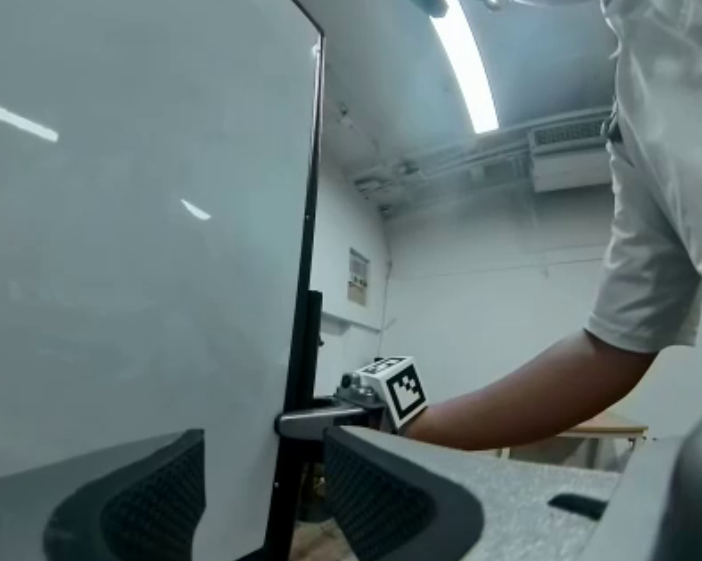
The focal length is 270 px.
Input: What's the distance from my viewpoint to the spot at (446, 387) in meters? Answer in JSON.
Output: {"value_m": 3.04}
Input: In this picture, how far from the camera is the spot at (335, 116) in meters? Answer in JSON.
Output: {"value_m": 2.34}
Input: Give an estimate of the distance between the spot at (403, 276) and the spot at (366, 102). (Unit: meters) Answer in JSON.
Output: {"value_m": 2.15}
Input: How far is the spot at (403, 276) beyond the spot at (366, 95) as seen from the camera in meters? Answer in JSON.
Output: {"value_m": 1.30}
